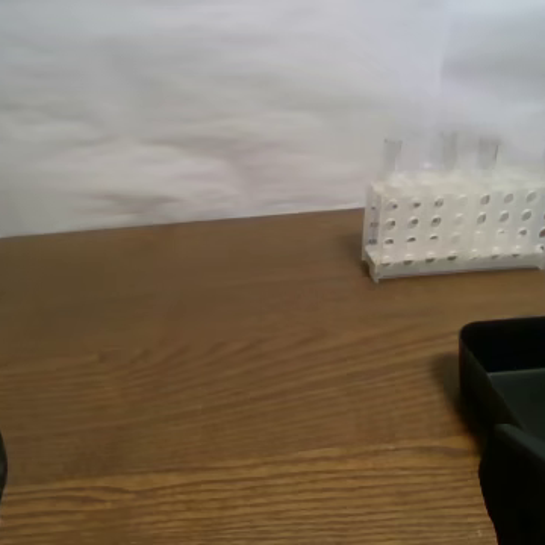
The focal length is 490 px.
(1) are your jaws right of the white perforated plastic rack seen at (x=456, y=220)? Return JSON.
Solution: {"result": false}
(2) do the fingertips undershoot the white perforated plastic rack seen at (x=456, y=220) when the gripper goes 240 mm forward? Return JSON.
Solution: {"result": true}
